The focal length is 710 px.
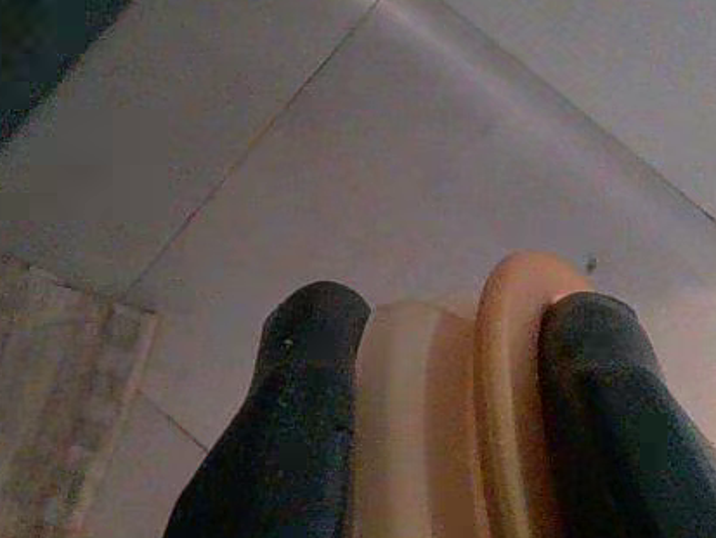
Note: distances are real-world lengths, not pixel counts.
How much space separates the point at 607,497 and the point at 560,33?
609 mm

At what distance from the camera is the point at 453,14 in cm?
74.2

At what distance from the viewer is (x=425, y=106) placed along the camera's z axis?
0.74 metres

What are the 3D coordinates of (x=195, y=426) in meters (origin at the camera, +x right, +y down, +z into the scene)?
(-0.167, 0.161, 0.727)

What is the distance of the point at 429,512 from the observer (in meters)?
0.07

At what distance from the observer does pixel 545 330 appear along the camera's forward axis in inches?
3.52

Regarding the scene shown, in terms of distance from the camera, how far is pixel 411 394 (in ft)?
0.27

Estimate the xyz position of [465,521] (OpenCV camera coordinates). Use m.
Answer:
(0.011, 0.026, 0.071)

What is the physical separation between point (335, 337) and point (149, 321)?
0.69m

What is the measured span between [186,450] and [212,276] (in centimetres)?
18.0

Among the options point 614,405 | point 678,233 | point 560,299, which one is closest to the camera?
point 614,405

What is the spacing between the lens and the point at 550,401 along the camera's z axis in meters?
0.08

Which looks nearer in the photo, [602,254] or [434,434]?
[434,434]

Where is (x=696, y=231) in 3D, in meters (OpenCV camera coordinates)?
(0.336, -0.037, 0.686)

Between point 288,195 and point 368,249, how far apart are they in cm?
10.2

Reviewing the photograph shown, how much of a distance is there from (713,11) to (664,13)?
0.137 ft

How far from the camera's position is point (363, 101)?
2.450ft

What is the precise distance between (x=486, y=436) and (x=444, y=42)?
0.72 metres

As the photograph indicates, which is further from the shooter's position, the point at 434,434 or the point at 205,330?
the point at 205,330

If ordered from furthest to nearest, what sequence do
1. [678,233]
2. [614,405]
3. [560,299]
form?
1. [678,233]
2. [560,299]
3. [614,405]

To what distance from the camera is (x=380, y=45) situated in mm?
752

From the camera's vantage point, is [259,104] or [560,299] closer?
[560,299]

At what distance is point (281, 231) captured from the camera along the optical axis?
74.2 cm
